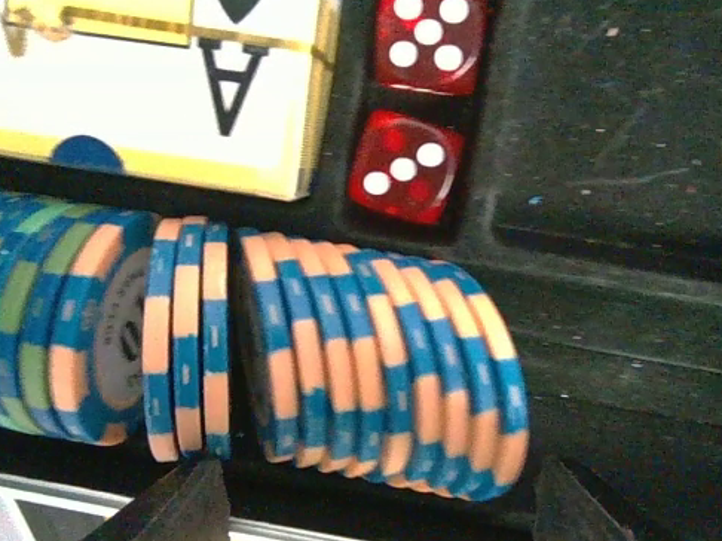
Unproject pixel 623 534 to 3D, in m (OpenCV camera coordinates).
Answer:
(0.030, 0.030, 0.065)

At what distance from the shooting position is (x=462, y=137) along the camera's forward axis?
9.6cm

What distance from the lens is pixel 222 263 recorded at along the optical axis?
0.085 meters

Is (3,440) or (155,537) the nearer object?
(155,537)

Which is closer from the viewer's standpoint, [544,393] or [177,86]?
[177,86]

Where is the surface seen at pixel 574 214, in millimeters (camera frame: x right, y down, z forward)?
(39, -10, 106)

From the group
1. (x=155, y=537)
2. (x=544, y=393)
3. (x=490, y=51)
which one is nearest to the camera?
(x=155, y=537)

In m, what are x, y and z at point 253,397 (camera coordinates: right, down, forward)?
(-0.016, 0.019, 0.088)

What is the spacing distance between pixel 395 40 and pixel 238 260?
4.1 cm

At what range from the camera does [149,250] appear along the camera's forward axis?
0.095 meters

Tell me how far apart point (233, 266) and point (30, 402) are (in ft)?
0.117

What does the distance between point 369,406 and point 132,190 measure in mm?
53

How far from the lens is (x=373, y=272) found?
89 millimetres

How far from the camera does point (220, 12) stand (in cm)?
8.2

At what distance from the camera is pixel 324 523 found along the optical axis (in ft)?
0.319

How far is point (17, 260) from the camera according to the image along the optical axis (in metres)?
0.084

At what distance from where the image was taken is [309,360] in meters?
0.082

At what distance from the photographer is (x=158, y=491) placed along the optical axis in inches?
3.11

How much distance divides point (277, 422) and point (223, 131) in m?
0.043

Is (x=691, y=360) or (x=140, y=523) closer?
(x=140, y=523)

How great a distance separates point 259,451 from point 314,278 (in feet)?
0.112

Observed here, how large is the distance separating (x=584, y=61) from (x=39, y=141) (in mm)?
90

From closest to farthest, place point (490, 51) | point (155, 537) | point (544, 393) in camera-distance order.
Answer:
point (155, 537), point (490, 51), point (544, 393)
